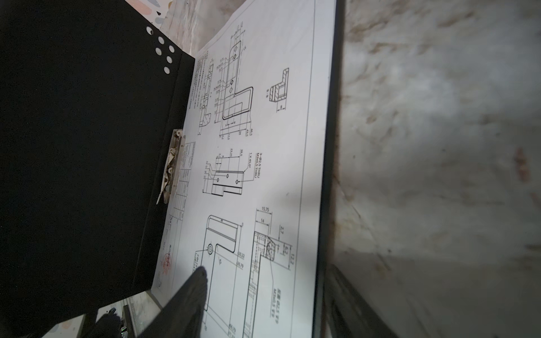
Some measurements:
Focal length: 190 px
What distance is there between the metal clip located at (171, 164) and the files located at (264, 147)? Report lengths in metres. Format: JSON Answer: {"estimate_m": 0.176}
i need the depth for the metal clip located at (171, 164)
Report lengths in metres. Format: JSON Answer: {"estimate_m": 0.261}
Given 0.07 meters, is the files located at (264, 147) nearer the camera than that? Format: JSON Answer: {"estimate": false}
Quick one: depth of the spot at pixel (415, 271)? Report lengths in metres. Format: JSON Answer: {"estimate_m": 0.071}
Tell me if the spot at pixel (184, 109) is beyond 0.62 meters from the camera. Format: JSON Answer: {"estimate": false}
How far apart, point to point, are the spot at pixel (184, 109) and the spot at pixel (458, 182)? Report lengths in metres. Format: JSON Answer: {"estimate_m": 0.287}
